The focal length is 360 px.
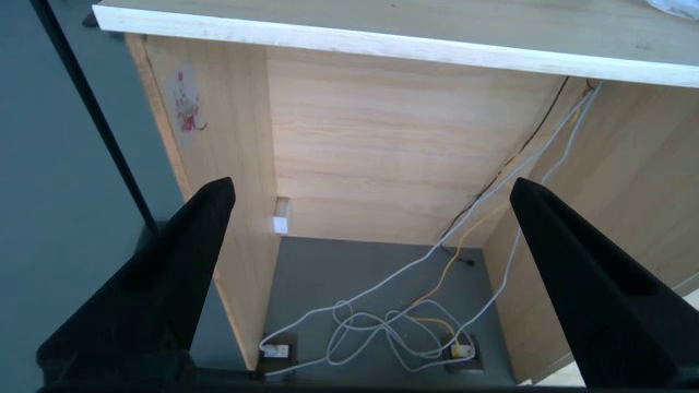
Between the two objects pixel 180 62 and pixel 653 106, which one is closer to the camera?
pixel 180 62

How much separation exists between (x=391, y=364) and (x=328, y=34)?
1.062m

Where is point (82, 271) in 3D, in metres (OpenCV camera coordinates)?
(-0.875, 0.217, 1.203)

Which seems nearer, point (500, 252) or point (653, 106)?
point (653, 106)

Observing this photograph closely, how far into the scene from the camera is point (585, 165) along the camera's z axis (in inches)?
35.22

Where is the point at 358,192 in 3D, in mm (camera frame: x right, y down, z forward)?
(24, -36, 1182)

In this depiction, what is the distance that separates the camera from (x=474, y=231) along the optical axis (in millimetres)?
1323

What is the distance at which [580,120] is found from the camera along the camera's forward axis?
2.989 ft

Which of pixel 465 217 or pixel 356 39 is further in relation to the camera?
pixel 465 217

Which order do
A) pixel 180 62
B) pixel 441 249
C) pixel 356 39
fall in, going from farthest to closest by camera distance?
1. pixel 441 249
2. pixel 180 62
3. pixel 356 39

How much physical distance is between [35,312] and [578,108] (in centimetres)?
163.2

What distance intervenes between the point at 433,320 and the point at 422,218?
1.099 feet

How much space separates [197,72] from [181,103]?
61 millimetres

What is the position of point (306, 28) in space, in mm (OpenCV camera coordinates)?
(-31, -119, 251)

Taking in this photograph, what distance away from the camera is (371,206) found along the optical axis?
48.62 inches

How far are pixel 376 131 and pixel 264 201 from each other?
1.150 feet

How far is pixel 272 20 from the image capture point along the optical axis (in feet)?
0.839

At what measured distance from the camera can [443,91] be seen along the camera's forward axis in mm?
908

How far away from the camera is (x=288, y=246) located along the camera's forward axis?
4.351ft

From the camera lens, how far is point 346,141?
1.026 m

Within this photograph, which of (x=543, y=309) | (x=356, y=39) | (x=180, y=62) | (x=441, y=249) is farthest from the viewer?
(x=441, y=249)

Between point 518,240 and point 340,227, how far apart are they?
0.585 meters

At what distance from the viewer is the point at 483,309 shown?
4.055 ft
